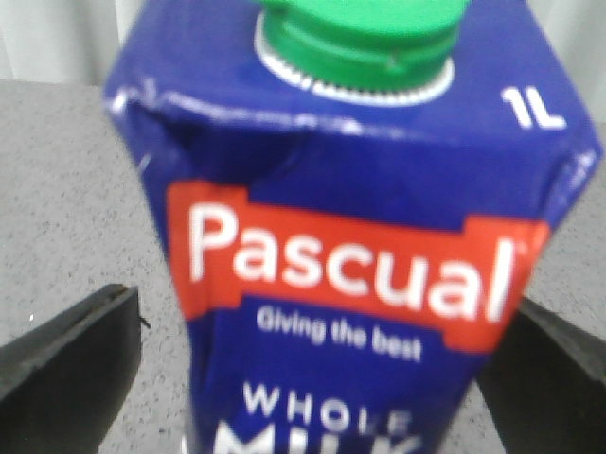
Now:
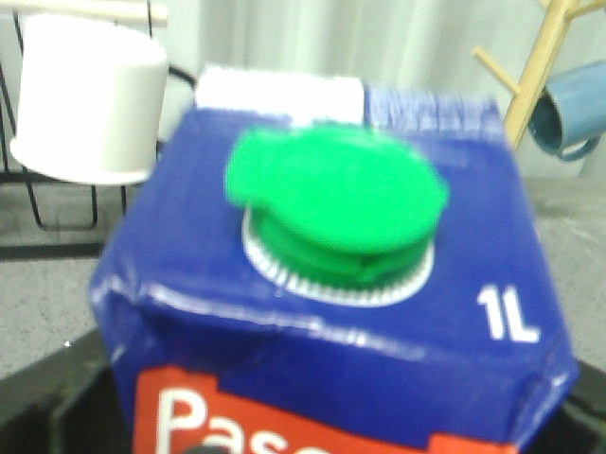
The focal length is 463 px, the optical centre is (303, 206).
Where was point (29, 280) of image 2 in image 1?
hidden
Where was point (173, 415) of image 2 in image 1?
moved
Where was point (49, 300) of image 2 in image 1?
hidden
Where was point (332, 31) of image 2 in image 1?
out of view
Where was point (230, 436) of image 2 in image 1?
moved
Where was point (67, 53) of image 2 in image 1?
out of view
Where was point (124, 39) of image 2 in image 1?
out of view
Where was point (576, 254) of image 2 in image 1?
out of view
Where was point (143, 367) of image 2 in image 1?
moved
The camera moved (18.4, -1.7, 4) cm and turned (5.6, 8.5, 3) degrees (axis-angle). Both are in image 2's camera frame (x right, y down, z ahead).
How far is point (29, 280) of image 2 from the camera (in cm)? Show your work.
Same point in image 1: hidden, so can't triangulate
Depth by eye ~ 33.8 cm
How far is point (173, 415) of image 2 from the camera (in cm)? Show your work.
Same point in image 1: it moved, so can't triangulate
Depth by eye ~ 6.5 cm
